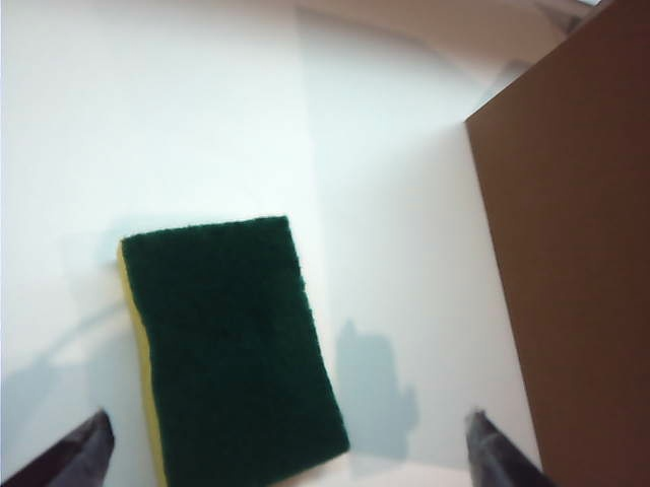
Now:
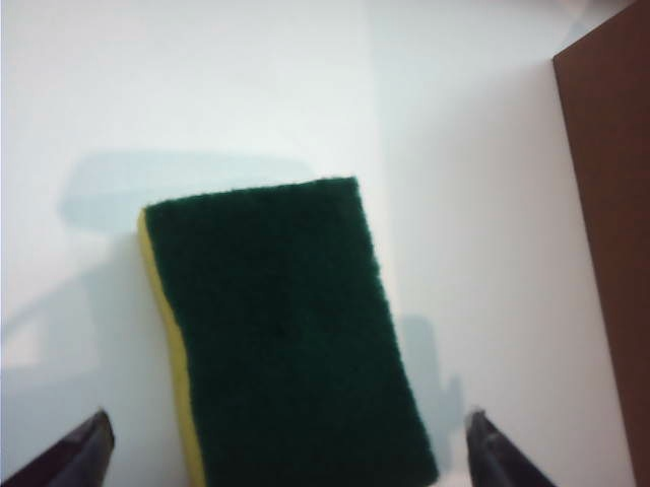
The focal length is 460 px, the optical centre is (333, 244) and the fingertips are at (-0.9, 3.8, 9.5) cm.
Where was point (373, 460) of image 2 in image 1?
[295, 433]
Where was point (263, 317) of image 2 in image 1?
[211, 321]
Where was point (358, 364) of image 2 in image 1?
[286, 358]
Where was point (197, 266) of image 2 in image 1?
[160, 282]
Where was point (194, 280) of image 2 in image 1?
[158, 293]
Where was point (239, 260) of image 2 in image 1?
[193, 278]
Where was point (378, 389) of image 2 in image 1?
[301, 377]
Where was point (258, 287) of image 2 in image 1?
[208, 299]
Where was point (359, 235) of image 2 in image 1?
[288, 259]
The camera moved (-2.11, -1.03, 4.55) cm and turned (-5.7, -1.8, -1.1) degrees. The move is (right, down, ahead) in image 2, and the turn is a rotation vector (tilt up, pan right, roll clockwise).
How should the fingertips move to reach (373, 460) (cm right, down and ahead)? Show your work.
Same point in image 1: (295, 433)
Lens distortion: small
Corrected for the turn = (295, 433) rotated by (5.7, 1.8, 1.1) degrees = (308, 381)
Parallax in y = 381 − 460 = -79 px
Pixels from centre = 381 − 244 = 137 px
Depth = (focal length × move down − pixels from centre × move ahead) ÷ parallax = (460 × (-1.03) − 137 × 4.55) ÷ (-79) = (-473.8 − 623.35) ÷ (-79) = -1097.15 ÷ (-79) = 13.9 cm
Right of the camera = (x − centre x) × depth ÷ focal length = (373 − 333) × 13.9 ÷ 460 = 1.2 cm
Down from the camera = (y − centre y) × depth ÷ focal length = (460 − 244) × 13.9 ÷ 460 = 6.5 cm
Offset = (right, down, depth) − fingertips = (1.2, 6.5, 13.9) − (-0.9, 3.8, 9.5) = (2.1, 2.7, 4.4) cm
Would closing now pinch that exact spot? no
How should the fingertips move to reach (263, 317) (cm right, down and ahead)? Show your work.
Same point in image 1: (211, 321)
Lens distortion: small
Corrected for the turn = (211, 321) rotated by (5.7, 1.8, 1.1) degrees = (227, 272)
Parallax in y = 272 − 317 = -45 px
Pixels from centre = 272 − 244 = 28 px
Depth = (focal length × move down − pixels from centre × move ahead) ÷ parallax = (460 × (-1.03) − 28 × 4.55) ÷ (-45) = (-473.8 − 127.4) ÷ (-45) = -601.2 ÷ (-45) = 13.4 cm
Right of the camera = (x − centre x) × depth ÷ focal length = (263 − 333) × 13.4 ÷ 460 = -2.0 cm
Down from the camera = (y − centre y) × depth ÷ focal length = (317 − 244) × 13.4 ÷ 460 = 2.1 cm
Offset = (right, down, depth) − fingertips = (-2.0, 2.1, 13.4) − (-0.9, 3.8, 9.5) = (-1.1, -1.7, 3.9) cm
Would closing now pinch that exact spot? no
